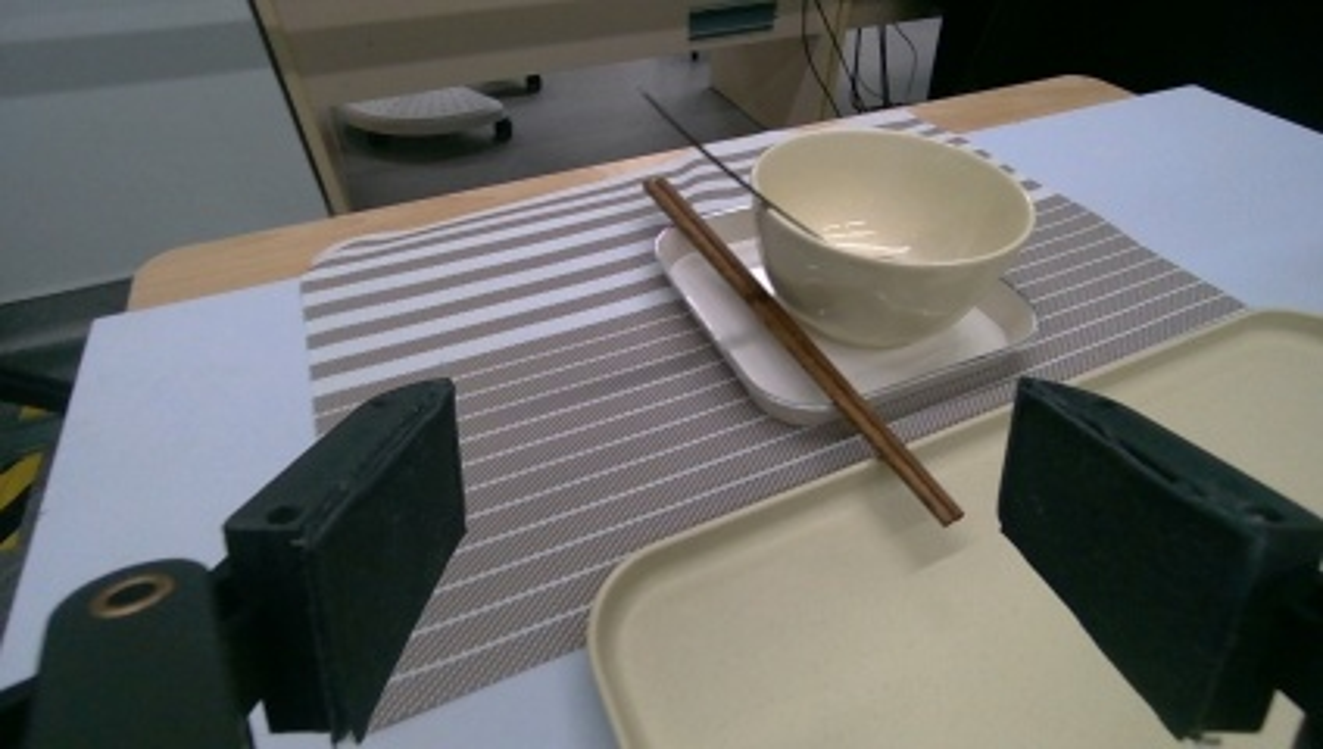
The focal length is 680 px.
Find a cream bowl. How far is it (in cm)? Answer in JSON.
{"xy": [915, 210], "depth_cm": 34.0}
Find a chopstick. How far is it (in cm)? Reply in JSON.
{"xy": [853, 407], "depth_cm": 26.1}
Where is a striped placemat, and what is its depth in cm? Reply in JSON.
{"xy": [516, 301], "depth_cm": 34.5}
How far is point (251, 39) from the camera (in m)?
1.095
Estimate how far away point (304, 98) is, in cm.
120.4
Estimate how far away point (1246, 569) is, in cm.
6.1
